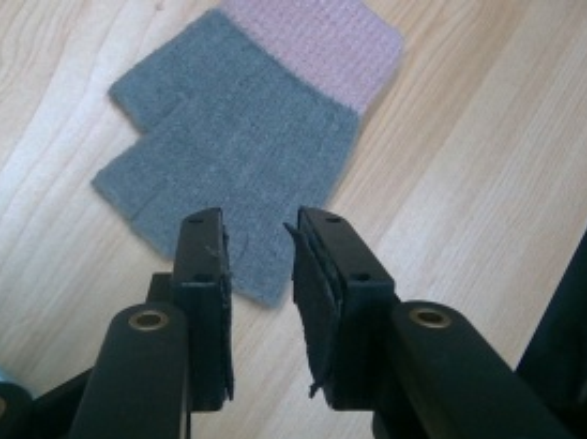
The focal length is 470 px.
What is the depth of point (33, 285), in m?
0.193
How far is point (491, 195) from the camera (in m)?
0.224
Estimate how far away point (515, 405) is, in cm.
5.7
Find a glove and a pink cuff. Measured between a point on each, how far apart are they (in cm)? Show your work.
Glove: at (247, 99), depth: about 21.3 cm
Pink cuff: at (328, 37), depth: about 22.6 cm
Offset across the image: about 5.3 cm
Depth offset = 22.6 - 21.3 = 1.3 cm
Straight-line distance = sqrt(offset across the image^2 + depth offset^2) = sqrt(5.3^2 + 1.3^2) = 5.5 cm
